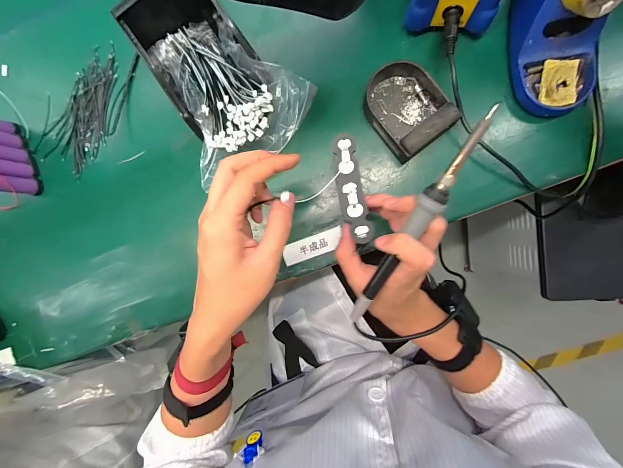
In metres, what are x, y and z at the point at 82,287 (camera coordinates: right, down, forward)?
(-0.324, 0.075, 0.417)

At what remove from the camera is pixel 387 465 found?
0.842ft

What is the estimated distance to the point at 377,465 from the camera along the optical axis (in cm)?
26.0

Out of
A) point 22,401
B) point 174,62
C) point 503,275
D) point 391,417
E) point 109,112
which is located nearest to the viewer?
point 391,417

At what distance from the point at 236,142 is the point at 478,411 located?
16.86 inches

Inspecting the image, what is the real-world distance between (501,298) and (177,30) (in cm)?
169.2

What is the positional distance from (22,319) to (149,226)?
0.803ft

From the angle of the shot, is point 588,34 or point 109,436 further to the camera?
point 109,436

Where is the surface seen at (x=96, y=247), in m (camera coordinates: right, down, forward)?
(-0.303, 0.019, 0.414)

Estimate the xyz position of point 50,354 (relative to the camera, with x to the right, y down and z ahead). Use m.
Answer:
(-0.380, 0.175, 0.428)

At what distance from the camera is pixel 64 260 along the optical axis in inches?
16.46

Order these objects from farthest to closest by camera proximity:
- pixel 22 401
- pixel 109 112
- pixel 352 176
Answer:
pixel 22 401, pixel 109 112, pixel 352 176

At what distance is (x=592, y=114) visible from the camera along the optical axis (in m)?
0.328

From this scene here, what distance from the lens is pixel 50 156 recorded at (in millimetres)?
416

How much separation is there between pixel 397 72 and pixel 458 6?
0.084 metres

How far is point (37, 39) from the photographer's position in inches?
18.65

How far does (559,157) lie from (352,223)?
0.266m

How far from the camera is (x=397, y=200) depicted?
0.250 meters

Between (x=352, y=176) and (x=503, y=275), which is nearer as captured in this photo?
(x=352, y=176)

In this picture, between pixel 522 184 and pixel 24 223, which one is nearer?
pixel 522 184

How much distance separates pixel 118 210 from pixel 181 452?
1.022 ft

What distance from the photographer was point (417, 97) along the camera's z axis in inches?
13.75

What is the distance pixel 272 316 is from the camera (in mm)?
574
